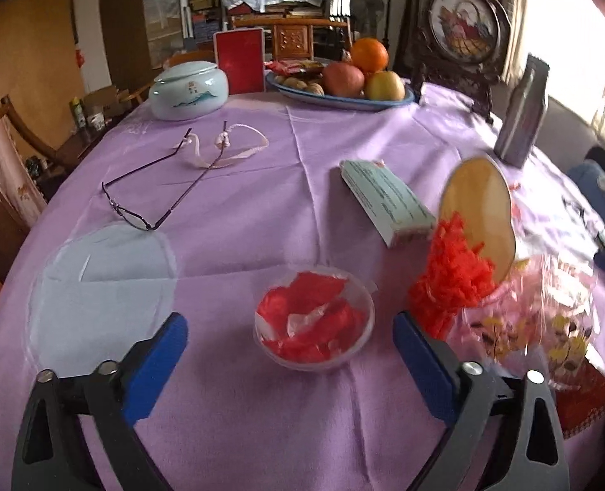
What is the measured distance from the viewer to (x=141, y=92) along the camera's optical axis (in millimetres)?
1008

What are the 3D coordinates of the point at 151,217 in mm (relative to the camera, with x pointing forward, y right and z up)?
(202, -135, 25)

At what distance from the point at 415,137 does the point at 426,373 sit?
35.0cm

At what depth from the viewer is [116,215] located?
0.201 m

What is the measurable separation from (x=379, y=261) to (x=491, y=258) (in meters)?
0.080

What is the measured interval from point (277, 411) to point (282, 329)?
0.146 feet

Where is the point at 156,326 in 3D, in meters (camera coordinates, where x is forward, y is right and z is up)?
(0.137, -0.091, -0.051)

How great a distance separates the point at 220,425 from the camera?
0.103 meters

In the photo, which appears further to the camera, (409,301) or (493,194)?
(409,301)

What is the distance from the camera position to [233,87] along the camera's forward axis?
17.17 inches

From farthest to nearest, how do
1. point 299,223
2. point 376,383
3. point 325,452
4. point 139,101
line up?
point 139,101, point 299,223, point 376,383, point 325,452

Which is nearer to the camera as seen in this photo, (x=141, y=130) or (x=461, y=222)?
(x=461, y=222)

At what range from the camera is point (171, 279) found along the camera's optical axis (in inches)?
6.38

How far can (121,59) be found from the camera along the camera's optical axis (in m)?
1.336

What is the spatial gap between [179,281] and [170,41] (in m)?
3.128

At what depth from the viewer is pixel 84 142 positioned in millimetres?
1265

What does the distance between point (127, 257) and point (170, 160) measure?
0.490 feet

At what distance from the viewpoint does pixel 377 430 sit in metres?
0.104

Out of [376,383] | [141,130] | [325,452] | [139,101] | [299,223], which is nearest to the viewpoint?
[325,452]

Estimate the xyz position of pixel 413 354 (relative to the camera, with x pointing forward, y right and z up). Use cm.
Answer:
(9.0, 4.5, -4.4)

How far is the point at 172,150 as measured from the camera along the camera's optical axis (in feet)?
0.927

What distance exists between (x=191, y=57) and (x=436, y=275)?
1.706 meters

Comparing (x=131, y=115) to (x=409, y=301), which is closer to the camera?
(x=409, y=301)
